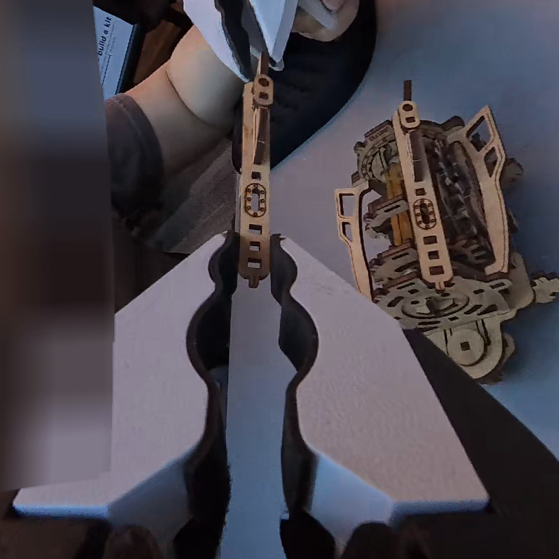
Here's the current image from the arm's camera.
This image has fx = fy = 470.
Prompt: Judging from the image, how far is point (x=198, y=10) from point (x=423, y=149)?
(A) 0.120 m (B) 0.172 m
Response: A

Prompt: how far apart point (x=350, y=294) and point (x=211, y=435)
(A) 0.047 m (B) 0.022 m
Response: A

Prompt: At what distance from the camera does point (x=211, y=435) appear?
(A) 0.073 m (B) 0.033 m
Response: A

